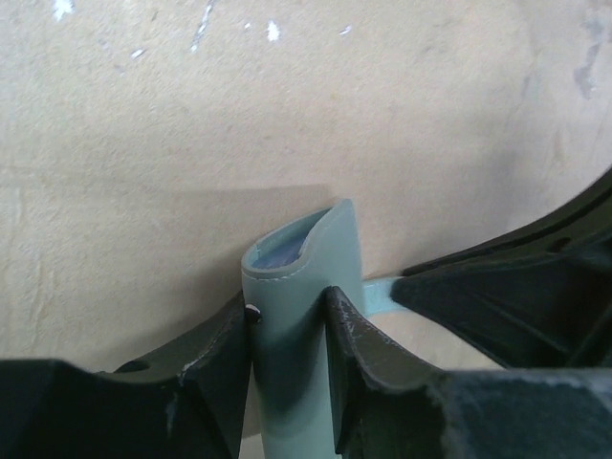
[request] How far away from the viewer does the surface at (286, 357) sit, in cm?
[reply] 12.8
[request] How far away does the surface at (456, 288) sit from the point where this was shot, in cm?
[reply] 17.3
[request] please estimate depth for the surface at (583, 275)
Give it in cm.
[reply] 14.1
